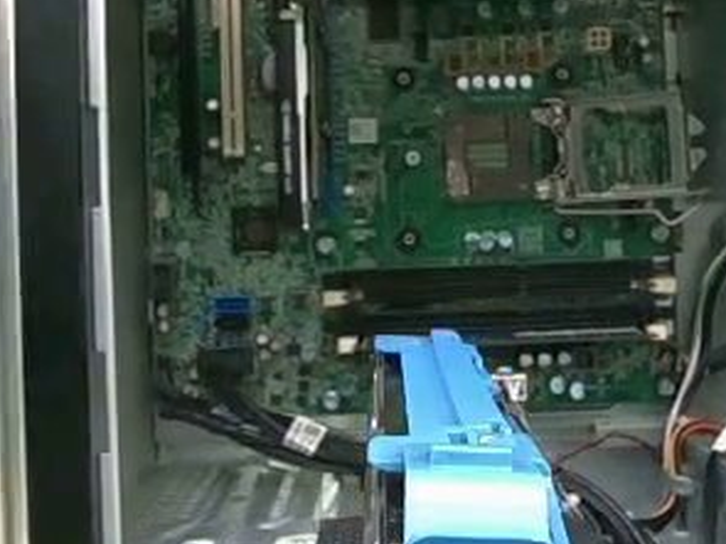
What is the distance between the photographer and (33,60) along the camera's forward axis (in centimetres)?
29.7

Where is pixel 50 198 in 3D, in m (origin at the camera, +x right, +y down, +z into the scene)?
(-0.095, -0.023, 0.300)

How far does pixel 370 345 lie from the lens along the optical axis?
17.65 inches

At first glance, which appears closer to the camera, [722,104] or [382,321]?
[722,104]

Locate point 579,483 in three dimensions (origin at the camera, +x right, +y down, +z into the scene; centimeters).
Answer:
(9.0, 8.8, 41.3)

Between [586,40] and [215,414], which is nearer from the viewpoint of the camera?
[215,414]

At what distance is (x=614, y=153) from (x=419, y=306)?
115mm

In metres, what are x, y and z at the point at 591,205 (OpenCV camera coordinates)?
(0.106, -0.031, 0.450)

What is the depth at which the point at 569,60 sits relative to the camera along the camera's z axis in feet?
1.473

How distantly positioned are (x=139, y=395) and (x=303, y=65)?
6.18 inches

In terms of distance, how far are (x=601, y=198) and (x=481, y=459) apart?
32.2 cm

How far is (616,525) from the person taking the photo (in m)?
0.400

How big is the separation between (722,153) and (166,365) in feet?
0.862

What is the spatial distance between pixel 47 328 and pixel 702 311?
0.295 m

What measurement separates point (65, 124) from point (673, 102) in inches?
10.55

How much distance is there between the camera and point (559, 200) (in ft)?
1.467

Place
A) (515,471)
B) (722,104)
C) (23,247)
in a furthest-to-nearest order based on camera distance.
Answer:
1. (722,104)
2. (23,247)
3. (515,471)

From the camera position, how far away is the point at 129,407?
36.7 cm

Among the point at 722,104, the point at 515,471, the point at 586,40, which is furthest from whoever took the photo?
the point at 586,40

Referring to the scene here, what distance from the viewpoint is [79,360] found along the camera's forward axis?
30.3 centimetres

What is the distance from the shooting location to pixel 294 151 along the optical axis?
1.257 feet

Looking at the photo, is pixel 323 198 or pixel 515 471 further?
pixel 323 198

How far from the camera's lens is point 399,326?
1.478 feet
